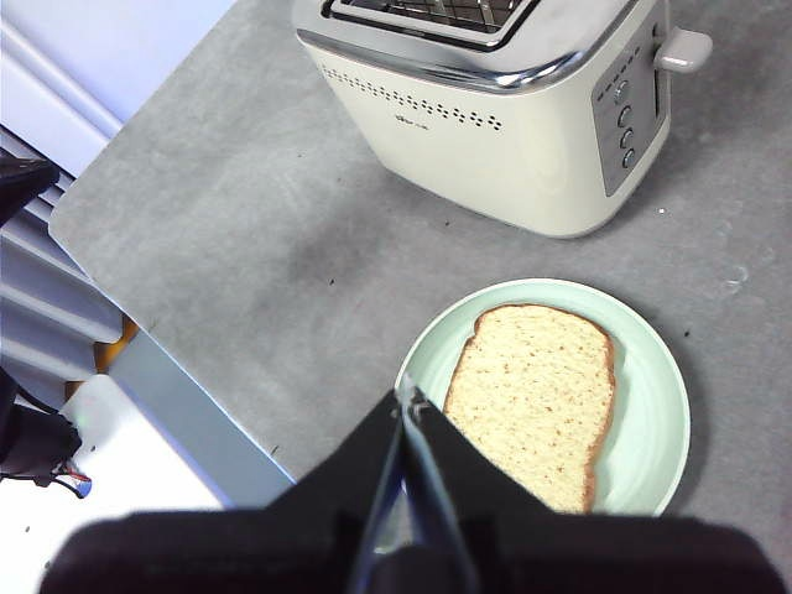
Question: Counting pixel columns from the left edge, does the toaster sit in a lower-numbered column than the grey lever?
Answer: yes

Question: Suppose the image were accidentally flipped horizontally. Would the toaster then show up to the left or right of the grey lever?
Answer: right

